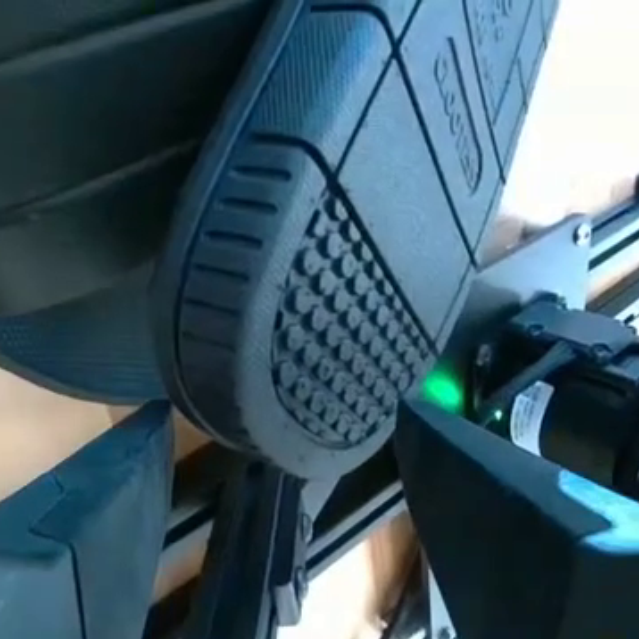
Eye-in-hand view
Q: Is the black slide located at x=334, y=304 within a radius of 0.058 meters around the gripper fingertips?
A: Yes
